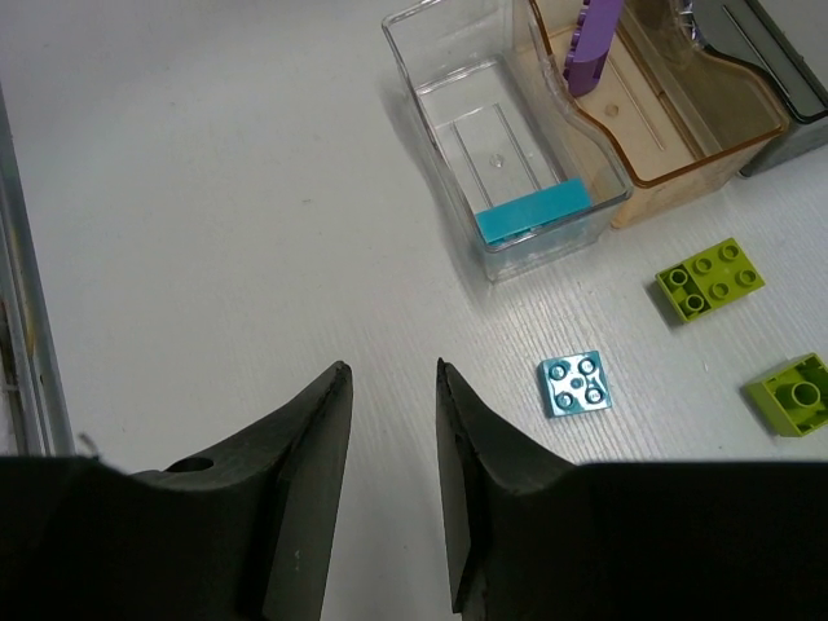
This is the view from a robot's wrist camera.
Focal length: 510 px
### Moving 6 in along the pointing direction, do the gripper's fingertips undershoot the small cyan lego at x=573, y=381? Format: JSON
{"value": false}

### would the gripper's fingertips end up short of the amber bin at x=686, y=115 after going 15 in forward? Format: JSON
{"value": false}

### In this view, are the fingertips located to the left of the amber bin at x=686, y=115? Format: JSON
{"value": true}

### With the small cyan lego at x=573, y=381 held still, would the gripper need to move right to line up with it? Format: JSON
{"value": true}

